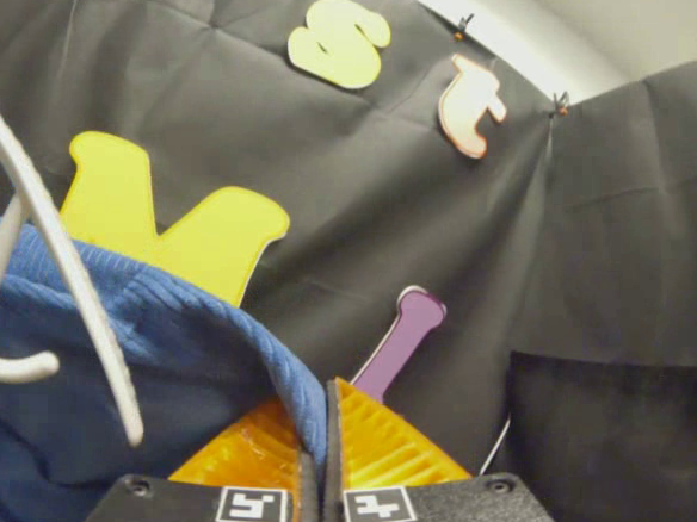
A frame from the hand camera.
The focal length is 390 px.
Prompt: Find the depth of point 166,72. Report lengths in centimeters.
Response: 49.1 centimeters.

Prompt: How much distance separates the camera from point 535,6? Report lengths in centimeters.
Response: 152.0 centimeters.

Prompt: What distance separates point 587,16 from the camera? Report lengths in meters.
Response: 1.377 meters.

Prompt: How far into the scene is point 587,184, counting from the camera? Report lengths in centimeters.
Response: 75.6 centimeters.

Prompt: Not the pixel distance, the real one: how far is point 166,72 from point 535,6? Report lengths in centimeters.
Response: 215.1 centimeters.

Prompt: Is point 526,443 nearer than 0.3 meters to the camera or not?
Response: No.

